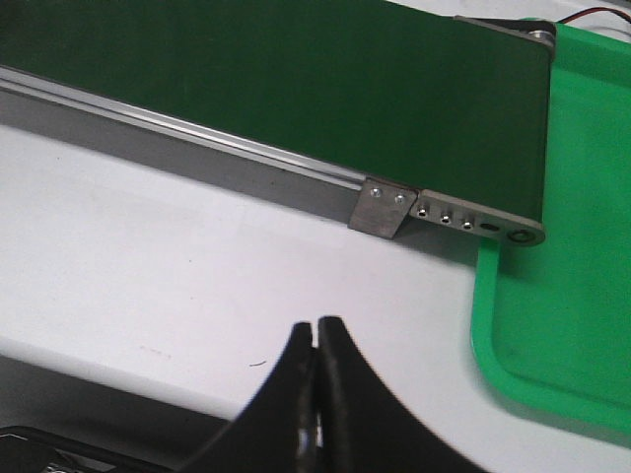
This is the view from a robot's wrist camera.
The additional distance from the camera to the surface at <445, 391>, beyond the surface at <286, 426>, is 0.243 m.
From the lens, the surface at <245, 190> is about 0.359 m away.
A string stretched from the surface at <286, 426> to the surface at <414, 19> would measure 0.346 m.
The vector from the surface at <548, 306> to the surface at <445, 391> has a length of 0.100 m.
